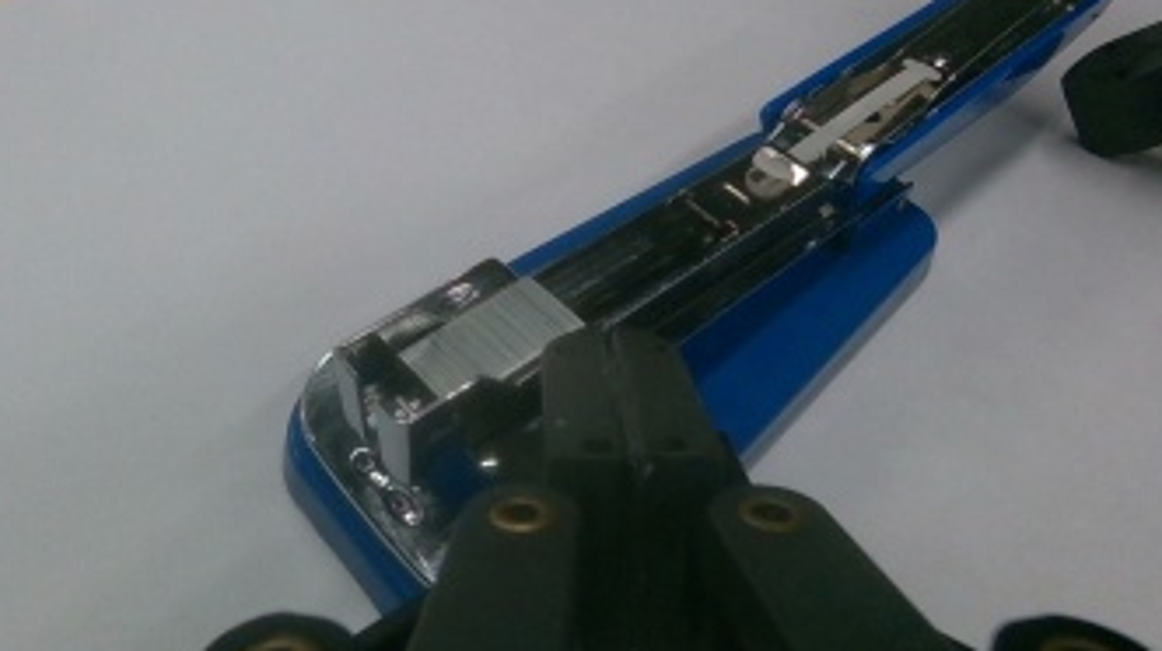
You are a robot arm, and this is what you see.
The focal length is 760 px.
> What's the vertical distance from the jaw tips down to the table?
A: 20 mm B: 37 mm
A
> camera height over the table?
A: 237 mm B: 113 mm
B
